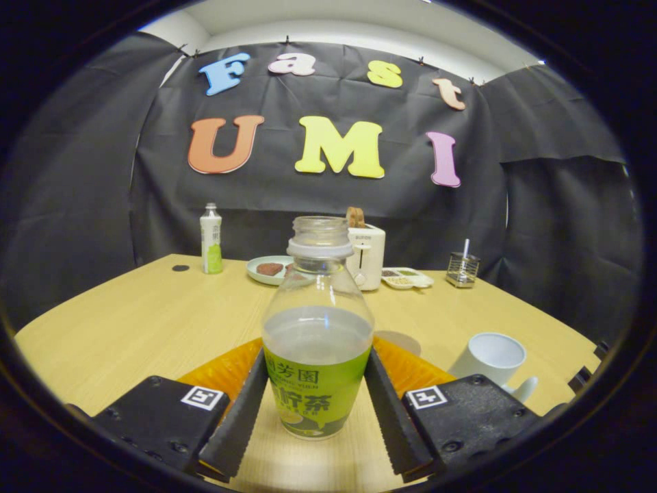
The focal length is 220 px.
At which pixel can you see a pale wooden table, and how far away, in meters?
(148, 322), 0.249 meters

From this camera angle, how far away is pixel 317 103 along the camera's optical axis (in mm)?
761

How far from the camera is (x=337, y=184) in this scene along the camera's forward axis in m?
0.799

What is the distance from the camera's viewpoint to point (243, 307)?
37.9cm

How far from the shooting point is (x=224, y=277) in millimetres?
540

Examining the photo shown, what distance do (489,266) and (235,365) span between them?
1.203m

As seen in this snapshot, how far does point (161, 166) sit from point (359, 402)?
3.414 ft

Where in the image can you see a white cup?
(491, 356)

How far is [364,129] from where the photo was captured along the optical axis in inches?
31.20

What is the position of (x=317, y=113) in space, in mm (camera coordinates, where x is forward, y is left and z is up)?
(768, 38, 647)

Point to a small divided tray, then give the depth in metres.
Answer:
(408, 278), 0.607 metres

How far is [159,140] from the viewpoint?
62.6 centimetres

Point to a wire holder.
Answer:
[462,268]

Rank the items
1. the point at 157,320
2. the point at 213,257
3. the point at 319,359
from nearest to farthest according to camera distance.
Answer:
the point at 319,359 → the point at 157,320 → the point at 213,257

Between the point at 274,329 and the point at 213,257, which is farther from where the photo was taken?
the point at 213,257

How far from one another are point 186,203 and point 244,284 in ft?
1.635

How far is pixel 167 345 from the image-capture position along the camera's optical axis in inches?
8.35

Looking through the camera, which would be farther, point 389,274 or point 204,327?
point 389,274

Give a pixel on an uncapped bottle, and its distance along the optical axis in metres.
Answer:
(317,329), 0.089 metres

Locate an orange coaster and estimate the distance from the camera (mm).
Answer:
[224,370], 85 mm

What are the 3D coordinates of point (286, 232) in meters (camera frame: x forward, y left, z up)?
(0.788, 0.152, 0.059)

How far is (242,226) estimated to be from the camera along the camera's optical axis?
763 mm

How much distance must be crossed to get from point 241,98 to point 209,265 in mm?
845
